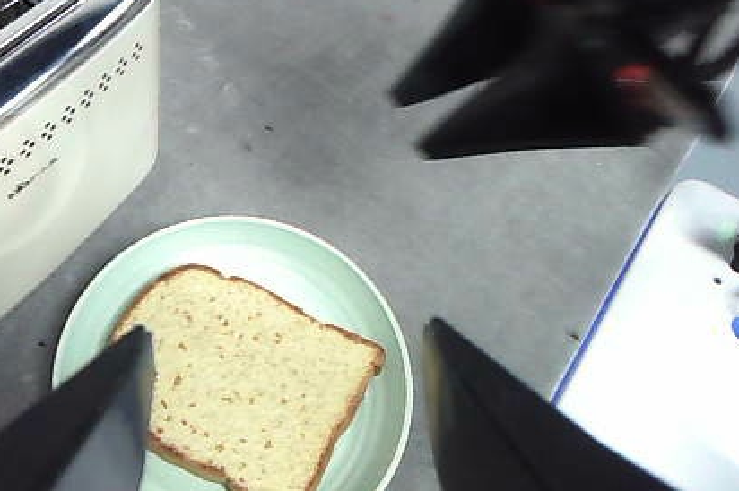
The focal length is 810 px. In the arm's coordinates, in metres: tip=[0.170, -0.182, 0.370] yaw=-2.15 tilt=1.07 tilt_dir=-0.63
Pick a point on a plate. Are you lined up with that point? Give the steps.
Plate: at (295, 249)
Where the gripper would land if it went straight down: below the picture
Gap right in the picture ≈ 0.032 m
Gap up in the picture ≈ 0.240 m
Picture right, in the arm's axes = (cos(yaw), sin(yaw)) = (cos(-2.15), sin(-2.15)) = (-0.547, -0.837)
Picture up, in the arm's axes = (-sin(yaw), cos(yaw)) = (0.837, -0.547)
Move = gap right · picture right + gap up · picture up = 0.032 · (-0.547, -0.837) + 0.240 · (0.837, -0.547) = (0.183, -0.158) m
Goal = tip + move = (0.170, -0.182) + (0.183, -0.158) = (0.353, -0.340) m
Length of the move = √(0.183² + (-0.158)²) = 0.242 m
Lined up (within 0.02 m)? 0.242 ≥ 0.02, so no
